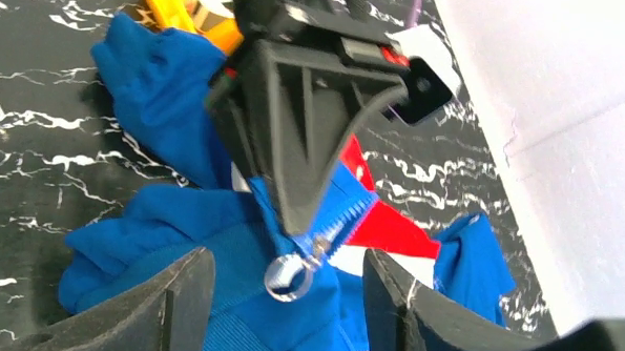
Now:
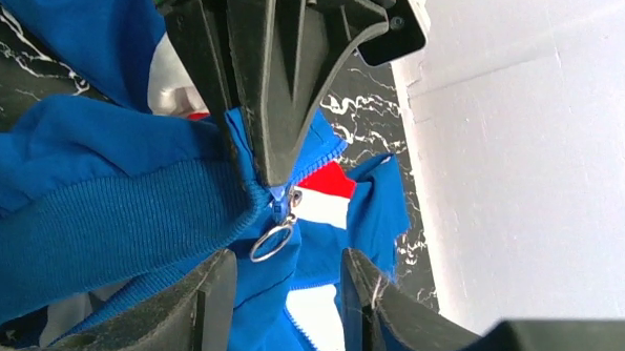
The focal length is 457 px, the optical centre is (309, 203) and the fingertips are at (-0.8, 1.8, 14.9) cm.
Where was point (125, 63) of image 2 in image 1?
[214, 160]
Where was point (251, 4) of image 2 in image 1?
[260, 97]
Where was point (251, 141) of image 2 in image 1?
[274, 201]
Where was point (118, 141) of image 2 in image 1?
[186, 214]
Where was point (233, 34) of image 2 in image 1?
[253, 121]
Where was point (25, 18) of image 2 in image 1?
[139, 136]
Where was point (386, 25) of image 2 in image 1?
[403, 90]
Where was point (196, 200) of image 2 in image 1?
[243, 254]
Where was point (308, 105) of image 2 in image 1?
[324, 167]
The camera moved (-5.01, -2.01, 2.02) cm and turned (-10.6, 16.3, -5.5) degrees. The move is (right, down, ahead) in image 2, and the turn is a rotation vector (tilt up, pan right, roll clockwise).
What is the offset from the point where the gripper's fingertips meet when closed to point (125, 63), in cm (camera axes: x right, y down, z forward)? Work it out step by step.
Match in image 1: (214, 160)
Lens distortion: small
Corrected for the turn = (214, 160) rotated by (10.6, -16.3, 5.5) degrees = (68, 44)
Parallax in x = 68 - 125 = -57 px
Pixels from centre = 68 - 309 = -241 px
Depth = (focal length * move right - pixels from centre * move ahead) / parallax = (457 * (-5.01) - (-241) * 2.02) / (-57) = (-2289.57 - (-486.82)) / (-57) = -1802.75 / (-57) = 31.6 cm
Right of the camera = (x - centre x) * depth / focal length = (125 - 309) * 31.6 / 457 = -12.7 cm
Down from the camera = (y - centre y) * depth / focal length = (63 - 203) * 31.6 / 457 = -9.7 cm
From the fingertips = (right, down, depth) - fingertips = (-12.7, -9.7, 31.6) - (-0.8, 1.8, 14.9) = (-11.9, -11.5, 16.7) cm
Between the fingers? no
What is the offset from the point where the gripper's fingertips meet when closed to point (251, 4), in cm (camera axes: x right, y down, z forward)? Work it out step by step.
Match in image 1: (260, 97)
Lens distortion: small
Corrected for the turn = (260, 97) rotated by (10.6, -16.3, 5.5) degrees = (129, -21)
Parallax in x = 129 - 251 = -122 px
Pixels from centre = 129 - 309 = -180 px
Depth = (focal length * move right - pixels from centre * move ahead) / parallax = (457 * (-5.01) - (-180) * 2.02) / (-122) = (-2289.57 - (-363.6)) / (-122) = -1925.97 / (-122) = 15.8 cm
Right of the camera = (x - centre x) * depth / focal length = (251 - 309) * 15.8 / 457 = -2.0 cm
Down from the camera = (y - centre y) * depth / focal length = (4 - 203) * 15.8 / 457 = -6.9 cm
From the fingertips = (right, down, depth) - fingertips = (-2.0, -6.9, 15.8) - (-0.8, 1.8, 14.9) = (-1.2, -8.7, 0.9) cm
Between the fingers? no
